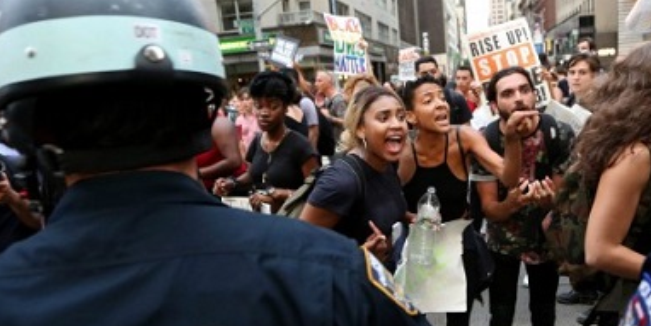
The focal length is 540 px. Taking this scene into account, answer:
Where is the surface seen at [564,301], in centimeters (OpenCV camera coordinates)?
(211, 122, 458)

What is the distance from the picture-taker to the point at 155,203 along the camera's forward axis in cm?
110

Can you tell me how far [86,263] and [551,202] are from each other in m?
2.52

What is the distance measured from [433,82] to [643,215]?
1.69 metres

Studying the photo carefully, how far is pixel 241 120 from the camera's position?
709 cm

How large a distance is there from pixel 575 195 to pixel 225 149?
3178 millimetres

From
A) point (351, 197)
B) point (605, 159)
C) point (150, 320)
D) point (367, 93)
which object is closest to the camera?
point (150, 320)

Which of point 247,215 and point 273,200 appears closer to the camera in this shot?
point 247,215

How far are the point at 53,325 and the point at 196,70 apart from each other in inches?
21.5

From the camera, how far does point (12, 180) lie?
123 inches

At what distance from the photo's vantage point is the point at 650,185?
79.7 inches

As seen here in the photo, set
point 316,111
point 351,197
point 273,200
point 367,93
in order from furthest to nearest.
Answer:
1. point 316,111
2. point 273,200
3. point 367,93
4. point 351,197

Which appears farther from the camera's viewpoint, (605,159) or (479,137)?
(479,137)

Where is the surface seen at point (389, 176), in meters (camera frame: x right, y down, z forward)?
(0.35, 0.07, 2.86)

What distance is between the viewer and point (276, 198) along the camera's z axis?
157 inches

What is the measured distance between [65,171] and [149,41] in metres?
0.31

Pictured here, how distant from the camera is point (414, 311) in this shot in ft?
4.11

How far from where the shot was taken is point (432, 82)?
3.50 m

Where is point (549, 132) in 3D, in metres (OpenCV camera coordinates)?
(1.46, -0.20, 3.33)

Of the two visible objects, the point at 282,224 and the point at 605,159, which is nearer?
the point at 282,224

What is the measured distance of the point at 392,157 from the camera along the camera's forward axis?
109 inches

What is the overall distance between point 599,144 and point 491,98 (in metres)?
1.68

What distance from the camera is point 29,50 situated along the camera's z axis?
1108mm
